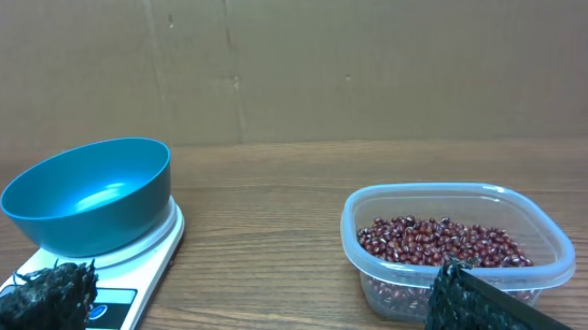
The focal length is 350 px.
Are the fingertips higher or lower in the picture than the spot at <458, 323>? higher
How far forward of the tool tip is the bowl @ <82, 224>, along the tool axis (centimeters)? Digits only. 17.6
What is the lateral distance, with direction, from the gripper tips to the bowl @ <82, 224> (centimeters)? left 16.0
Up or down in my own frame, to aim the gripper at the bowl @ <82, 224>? down
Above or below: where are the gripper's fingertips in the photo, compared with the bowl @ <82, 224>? below
